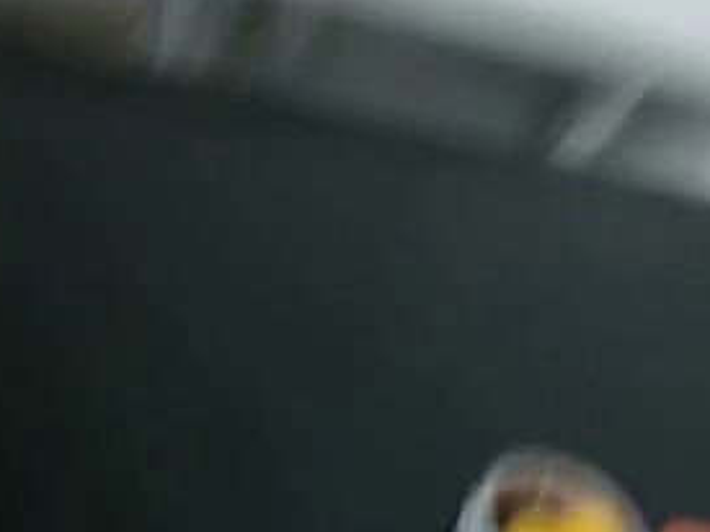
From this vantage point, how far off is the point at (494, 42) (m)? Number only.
0.927
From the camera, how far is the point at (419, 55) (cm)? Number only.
89.2
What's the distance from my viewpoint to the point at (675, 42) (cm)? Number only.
96.5
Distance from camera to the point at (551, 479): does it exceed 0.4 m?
Yes
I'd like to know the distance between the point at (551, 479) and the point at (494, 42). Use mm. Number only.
341
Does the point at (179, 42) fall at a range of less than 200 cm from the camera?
Yes
